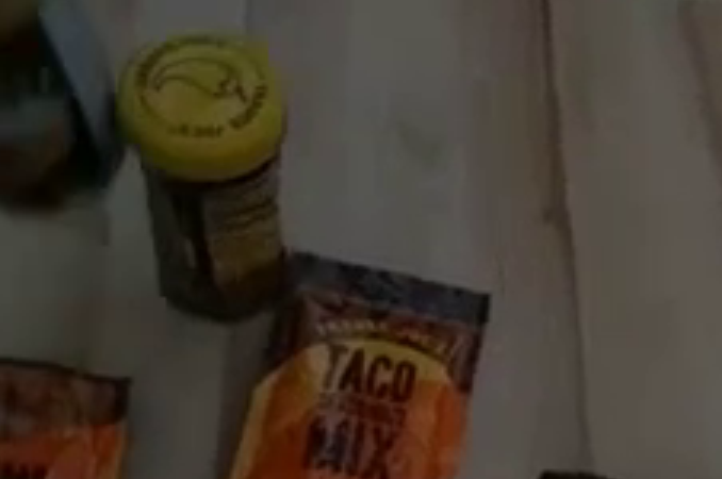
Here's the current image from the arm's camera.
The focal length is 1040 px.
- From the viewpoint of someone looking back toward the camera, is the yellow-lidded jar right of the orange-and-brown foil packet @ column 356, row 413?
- yes
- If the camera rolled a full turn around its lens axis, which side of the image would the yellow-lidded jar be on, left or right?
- left
